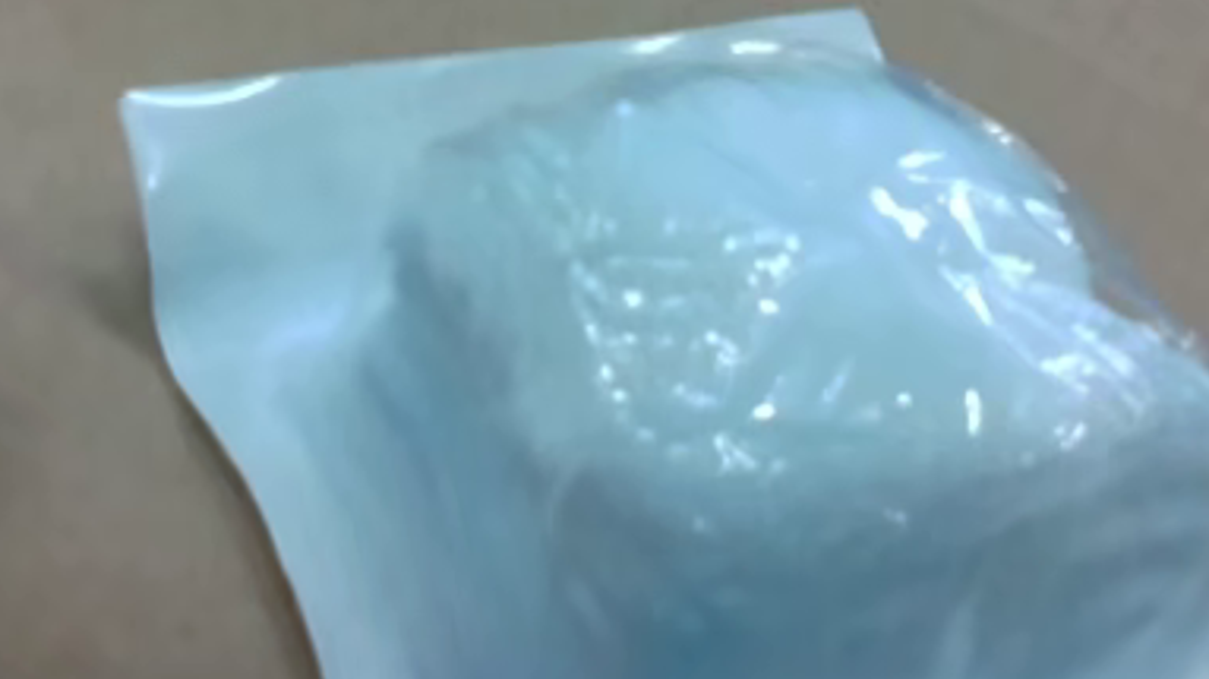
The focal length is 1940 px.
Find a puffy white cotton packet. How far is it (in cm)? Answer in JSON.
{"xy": [759, 506], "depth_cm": 11.1}
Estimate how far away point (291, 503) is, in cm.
13.7
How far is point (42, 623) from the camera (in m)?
0.128
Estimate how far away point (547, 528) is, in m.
0.116
